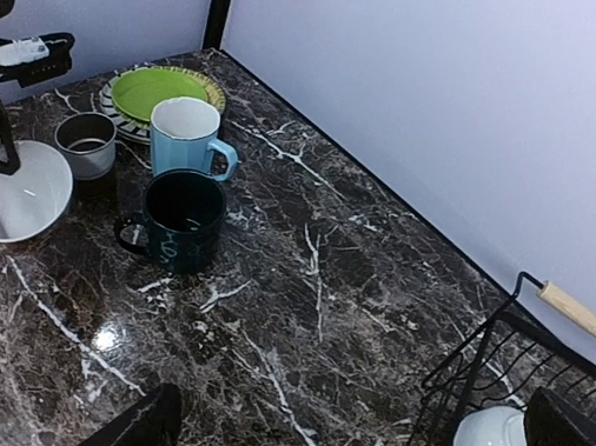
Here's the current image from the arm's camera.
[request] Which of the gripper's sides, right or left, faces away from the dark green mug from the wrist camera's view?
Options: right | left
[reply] right
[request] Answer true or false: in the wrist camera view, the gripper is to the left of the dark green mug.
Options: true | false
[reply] false
